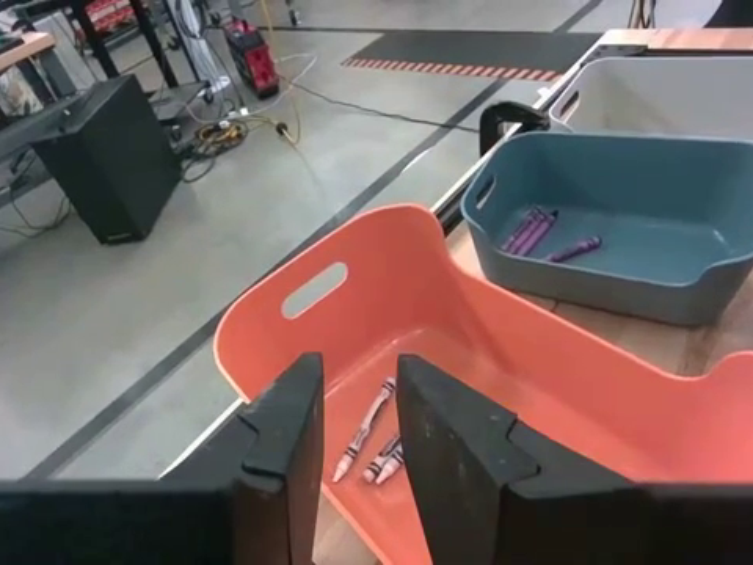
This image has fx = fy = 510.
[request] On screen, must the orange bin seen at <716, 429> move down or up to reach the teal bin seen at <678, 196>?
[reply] up
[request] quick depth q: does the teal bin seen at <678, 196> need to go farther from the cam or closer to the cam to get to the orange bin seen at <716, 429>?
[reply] closer
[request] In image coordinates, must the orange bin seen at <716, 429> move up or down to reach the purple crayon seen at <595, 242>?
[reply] up
